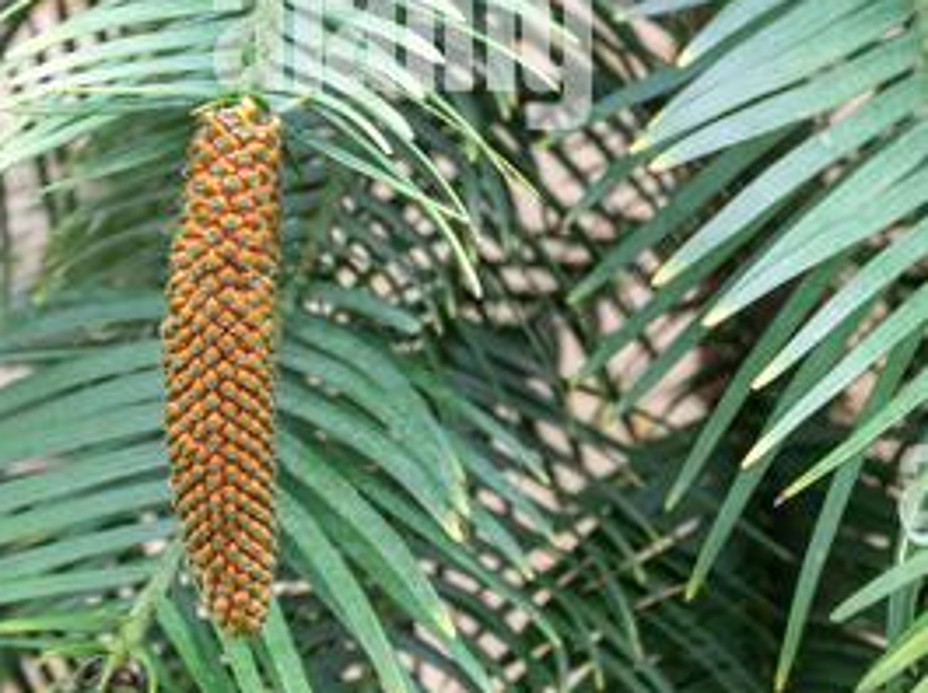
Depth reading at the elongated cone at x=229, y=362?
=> 75.7 cm
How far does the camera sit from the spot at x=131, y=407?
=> 93.7 cm
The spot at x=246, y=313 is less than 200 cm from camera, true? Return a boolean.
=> true
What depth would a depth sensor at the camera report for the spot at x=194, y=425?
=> 75.6 cm
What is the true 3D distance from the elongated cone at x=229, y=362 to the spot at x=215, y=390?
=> 0.6 cm
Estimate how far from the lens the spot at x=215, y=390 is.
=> 75.8 cm
